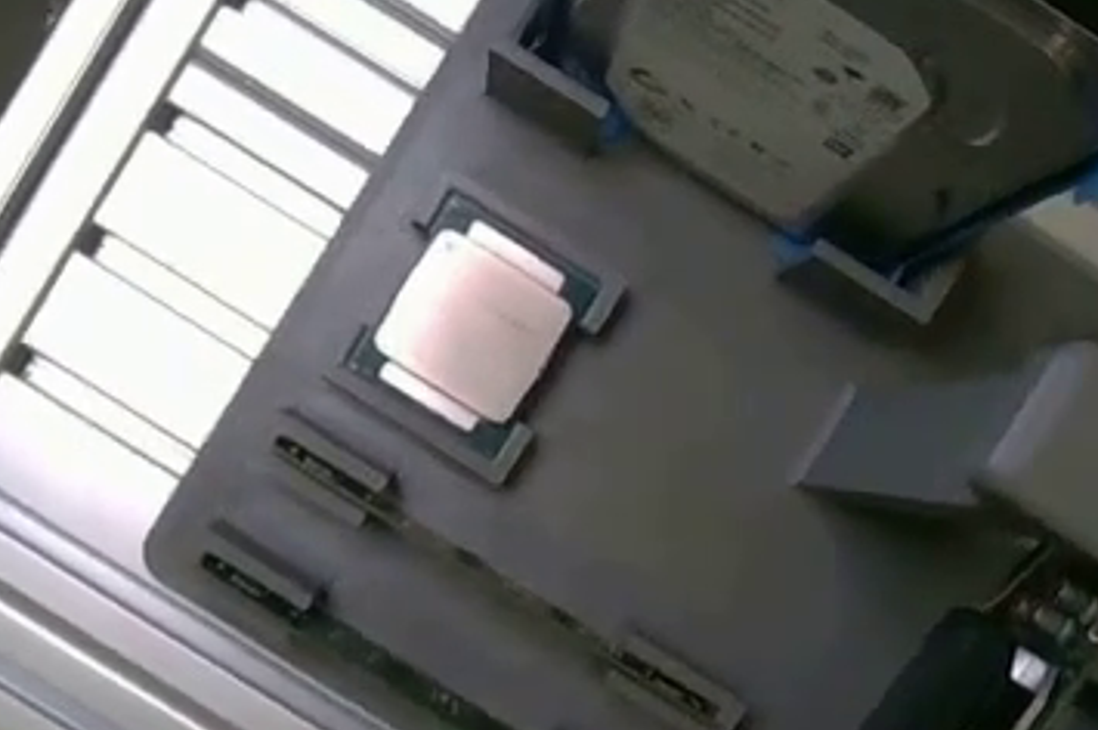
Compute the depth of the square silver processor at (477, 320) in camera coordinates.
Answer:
31.9 centimetres or so.
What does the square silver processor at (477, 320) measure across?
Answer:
I'd put it at 4.2 centimetres.
